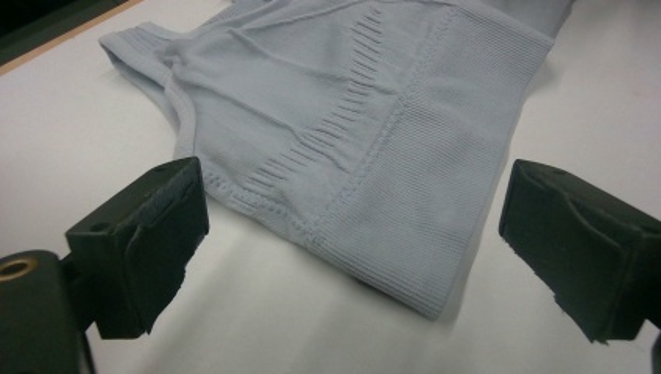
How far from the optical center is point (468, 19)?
0.195 meters

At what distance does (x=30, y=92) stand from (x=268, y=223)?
0.931 ft

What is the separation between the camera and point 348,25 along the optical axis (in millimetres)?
199

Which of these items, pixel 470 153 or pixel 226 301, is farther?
pixel 470 153

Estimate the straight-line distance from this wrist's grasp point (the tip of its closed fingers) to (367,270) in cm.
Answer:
3.7

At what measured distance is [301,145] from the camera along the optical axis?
0.171m

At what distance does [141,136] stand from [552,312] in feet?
0.798

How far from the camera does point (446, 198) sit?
6.10 inches

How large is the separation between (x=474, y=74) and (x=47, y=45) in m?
0.492

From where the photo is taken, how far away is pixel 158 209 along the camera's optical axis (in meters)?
0.074

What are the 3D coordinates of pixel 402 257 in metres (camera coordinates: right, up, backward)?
(0.029, -0.028, -0.136)

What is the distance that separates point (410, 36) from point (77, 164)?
0.221 meters

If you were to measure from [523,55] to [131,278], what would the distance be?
212 mm

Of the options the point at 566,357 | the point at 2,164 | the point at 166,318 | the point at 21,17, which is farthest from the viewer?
the point at 21,17

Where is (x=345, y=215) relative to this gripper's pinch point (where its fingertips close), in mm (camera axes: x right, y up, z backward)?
(-3, -10, -34)

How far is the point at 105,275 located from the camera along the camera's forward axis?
0.208 ft

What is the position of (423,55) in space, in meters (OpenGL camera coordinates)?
(0.051, 0.072, -0.185)

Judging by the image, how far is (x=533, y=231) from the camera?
8.1 cm

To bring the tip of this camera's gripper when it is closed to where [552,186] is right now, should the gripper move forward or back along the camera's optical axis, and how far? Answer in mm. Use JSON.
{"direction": "back", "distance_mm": 35}

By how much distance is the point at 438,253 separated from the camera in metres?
0.137

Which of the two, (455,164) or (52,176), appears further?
(52,176)

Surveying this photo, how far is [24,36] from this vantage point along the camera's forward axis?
1291 millimetres

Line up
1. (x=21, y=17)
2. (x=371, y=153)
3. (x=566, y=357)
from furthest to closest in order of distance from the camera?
(x=21, y=17) > (x=371, y=153) > (x=566, y=357)

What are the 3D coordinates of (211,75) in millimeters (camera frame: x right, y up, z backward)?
(-71, 66, -200)

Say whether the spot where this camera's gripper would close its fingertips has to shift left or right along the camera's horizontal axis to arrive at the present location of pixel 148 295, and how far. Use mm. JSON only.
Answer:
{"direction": "left", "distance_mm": 46}

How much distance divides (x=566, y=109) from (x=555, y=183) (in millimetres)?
135

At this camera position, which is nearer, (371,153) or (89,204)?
(371,153)
